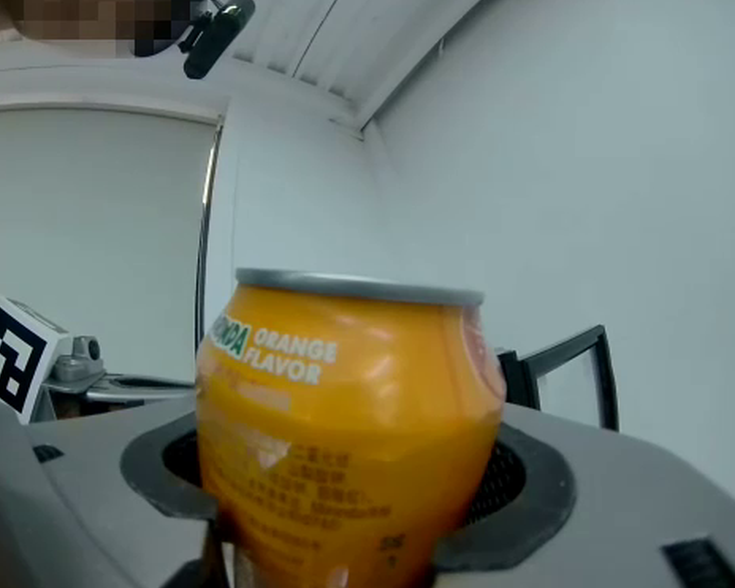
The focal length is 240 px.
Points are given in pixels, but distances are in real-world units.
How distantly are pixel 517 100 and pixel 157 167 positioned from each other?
6.013ft

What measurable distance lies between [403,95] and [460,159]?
2.416 feet

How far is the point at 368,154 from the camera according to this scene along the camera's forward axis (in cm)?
160.8

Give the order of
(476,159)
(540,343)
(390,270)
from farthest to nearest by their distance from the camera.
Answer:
(390,270)
(476,159)
(540,343)

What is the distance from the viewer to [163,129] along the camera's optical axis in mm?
922

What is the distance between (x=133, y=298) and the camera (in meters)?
0.740

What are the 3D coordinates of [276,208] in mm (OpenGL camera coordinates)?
(-430, 409, -1044)

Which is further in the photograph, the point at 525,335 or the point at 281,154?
the point at 281,154

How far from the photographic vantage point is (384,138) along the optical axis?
154.3 centimetres

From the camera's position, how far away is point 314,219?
1156 mm

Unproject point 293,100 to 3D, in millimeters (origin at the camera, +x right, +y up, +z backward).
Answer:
(-474, 1327, -1301)

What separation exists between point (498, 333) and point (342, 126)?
1.725 meters

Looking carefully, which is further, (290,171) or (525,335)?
(290,171)

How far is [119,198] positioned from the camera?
2.451 feet

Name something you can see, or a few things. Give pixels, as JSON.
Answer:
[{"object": "drink can", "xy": [344, 465]}]

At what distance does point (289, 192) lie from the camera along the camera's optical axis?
111.2 centimetres

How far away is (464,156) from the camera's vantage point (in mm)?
1103

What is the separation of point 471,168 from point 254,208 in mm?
1079
